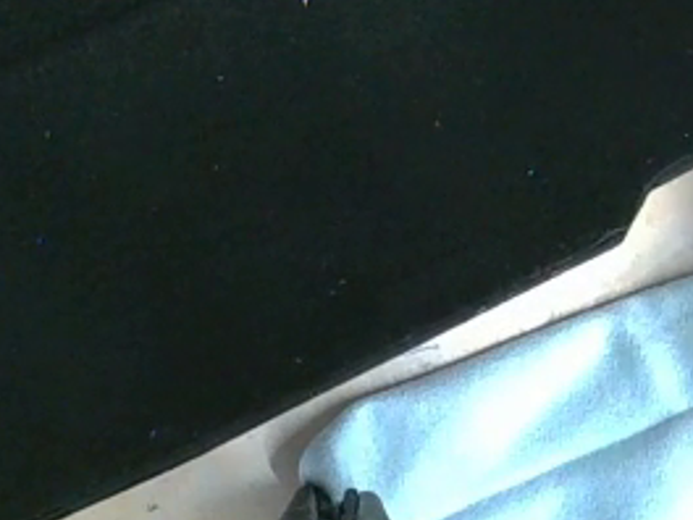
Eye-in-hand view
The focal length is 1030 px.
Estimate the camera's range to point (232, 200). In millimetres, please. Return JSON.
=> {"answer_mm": 139}
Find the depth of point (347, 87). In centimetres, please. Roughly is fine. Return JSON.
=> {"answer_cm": 15}
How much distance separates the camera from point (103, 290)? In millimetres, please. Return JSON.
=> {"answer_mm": 134}
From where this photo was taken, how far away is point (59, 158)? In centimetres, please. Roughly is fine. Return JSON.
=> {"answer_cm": 14}
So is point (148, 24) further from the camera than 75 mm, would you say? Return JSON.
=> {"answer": true}
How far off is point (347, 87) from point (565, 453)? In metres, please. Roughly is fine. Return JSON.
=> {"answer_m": 0.06}
